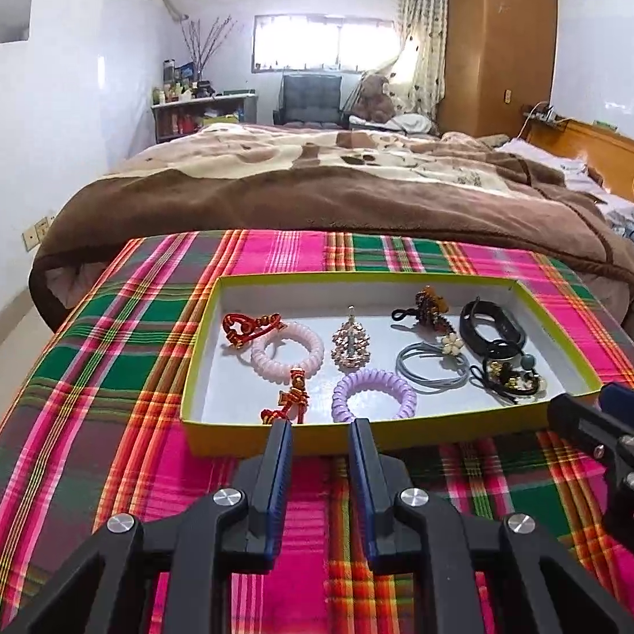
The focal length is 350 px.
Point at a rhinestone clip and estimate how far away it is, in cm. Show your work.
Position in the image: (350, 345)
Edges: (332, 349), (366, 331)
Size in the image = sqrt((366 - 332)^2 + (349 - 331)^2) = 38 px
Actual size ≈ 3.0 cm
Distance = focal length * actual size / size in the image = 350 * 3.0 / 38 = 27.6 cm
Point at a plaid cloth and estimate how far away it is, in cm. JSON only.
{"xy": [99, 396], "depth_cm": 21.4}
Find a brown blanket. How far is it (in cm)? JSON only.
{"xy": [329, 189], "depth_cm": 76.4}
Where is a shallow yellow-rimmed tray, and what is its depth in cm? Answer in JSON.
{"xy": [369, 279], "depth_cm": 29.6}
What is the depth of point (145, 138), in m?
1.991
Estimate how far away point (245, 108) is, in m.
2.197
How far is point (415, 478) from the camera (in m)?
0.185
